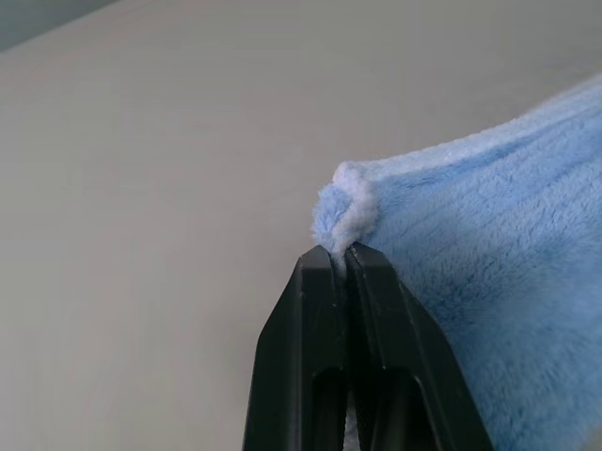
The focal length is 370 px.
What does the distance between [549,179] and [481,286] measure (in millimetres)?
39

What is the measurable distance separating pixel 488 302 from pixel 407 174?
4.0 centimetres

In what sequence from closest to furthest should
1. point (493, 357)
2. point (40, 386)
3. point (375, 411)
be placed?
point (375, 411) → point (493, 357) → point (40, 386)

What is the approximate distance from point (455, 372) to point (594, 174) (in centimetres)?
8.1

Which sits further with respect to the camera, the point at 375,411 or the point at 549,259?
the point at 549,259

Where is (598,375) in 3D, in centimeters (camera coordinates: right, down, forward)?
(6.3, 3.2, 7.8)

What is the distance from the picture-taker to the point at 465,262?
97 millimetres

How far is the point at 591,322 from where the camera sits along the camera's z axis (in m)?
0.084

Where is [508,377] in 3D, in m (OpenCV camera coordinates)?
(0.046, 0.034, 0.081)

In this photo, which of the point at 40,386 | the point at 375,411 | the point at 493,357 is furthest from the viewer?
the point at 40,386

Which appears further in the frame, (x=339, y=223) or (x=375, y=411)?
(x=339, y=223)

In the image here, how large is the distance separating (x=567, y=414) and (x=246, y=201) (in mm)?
167

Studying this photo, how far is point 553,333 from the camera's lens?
85mm

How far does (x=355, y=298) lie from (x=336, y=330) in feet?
0.043

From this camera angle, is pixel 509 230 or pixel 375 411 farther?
pixel 509 230

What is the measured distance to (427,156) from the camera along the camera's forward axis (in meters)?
0.110

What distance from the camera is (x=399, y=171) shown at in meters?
0.104

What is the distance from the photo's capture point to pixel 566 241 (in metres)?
0.096

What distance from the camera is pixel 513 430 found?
7.5 centimetres

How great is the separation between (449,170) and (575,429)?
0.068 metres

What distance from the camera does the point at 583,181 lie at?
0.102 m

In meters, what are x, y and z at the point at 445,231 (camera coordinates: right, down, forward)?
(0.039, 0.001, 0.101)

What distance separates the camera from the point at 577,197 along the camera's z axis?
100 mm
